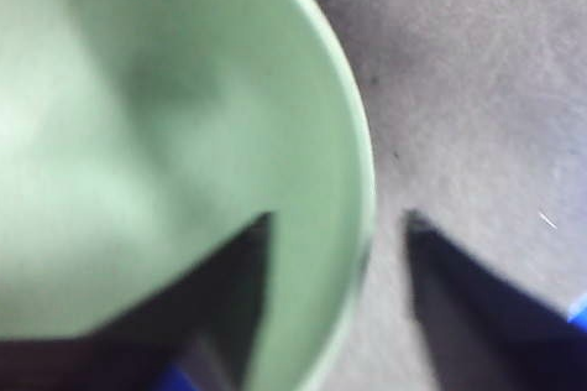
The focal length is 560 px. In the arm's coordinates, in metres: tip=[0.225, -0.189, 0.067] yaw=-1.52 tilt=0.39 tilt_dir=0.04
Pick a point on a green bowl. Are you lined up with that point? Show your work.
Green bowl: pixel (147, 89)
Where the gripper would land: (339, 229)
Gap right in the image ≈ -0.063 m
Gap up in the image ≈ 0.037 m
Image right, in the arm's axes = (cos(yaw), sin(yaw)) = (cos(-1.52), sin(-1.52)) = (0.051, -0.999)
Image up, in the arm's axes = (-sin(yaw), cos(yaw)) = (0.999, 0.051)
Move = gap right × image right + gap up × image up = -0.063 × (0.051, -0.999) + 0.037 × (0.999, 0.051) = (0.034, 0.065) m
New position = tip + move = (0.225, -0.189) + (0.034, 0.065) = (0.259, -0.124) m
Distance to move = √(0.034² + 0.065²) = 0.073 m
Lined up (within 0.02 m)? 0.073 ≥ 0.02, so no
